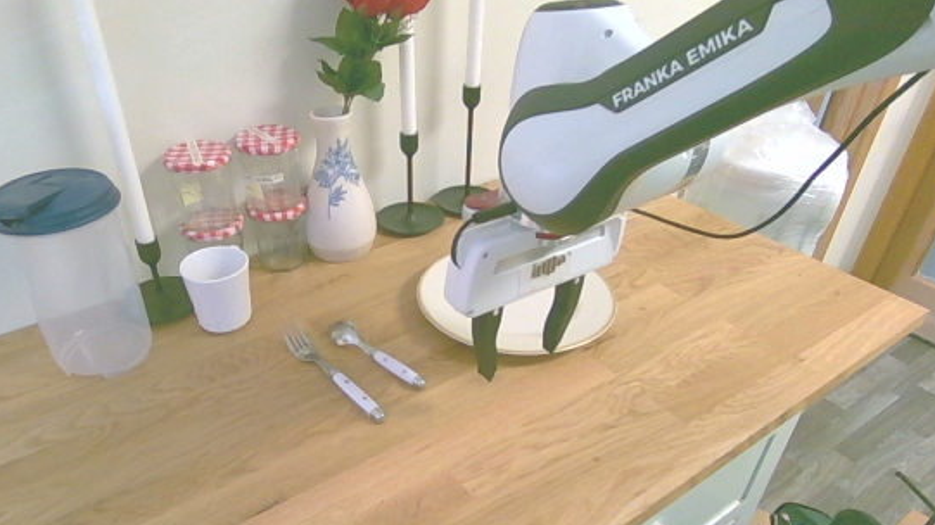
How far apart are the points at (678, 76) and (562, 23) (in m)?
0.162
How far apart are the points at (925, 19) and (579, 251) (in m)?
0.361
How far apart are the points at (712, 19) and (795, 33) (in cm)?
4.1
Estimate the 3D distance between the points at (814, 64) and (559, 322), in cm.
40.6
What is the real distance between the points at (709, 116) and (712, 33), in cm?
4.1
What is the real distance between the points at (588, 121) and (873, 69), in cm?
14.0
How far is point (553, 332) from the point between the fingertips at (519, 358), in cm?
4.6
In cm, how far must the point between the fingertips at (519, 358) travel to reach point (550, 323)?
5.0
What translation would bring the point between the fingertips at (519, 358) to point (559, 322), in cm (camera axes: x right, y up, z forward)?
4.0, 3.8, -0.9
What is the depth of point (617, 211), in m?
0.453
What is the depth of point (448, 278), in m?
0.607
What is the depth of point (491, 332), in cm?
65.2
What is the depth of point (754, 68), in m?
0.339
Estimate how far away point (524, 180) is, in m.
0.448
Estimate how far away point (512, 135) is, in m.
0.451
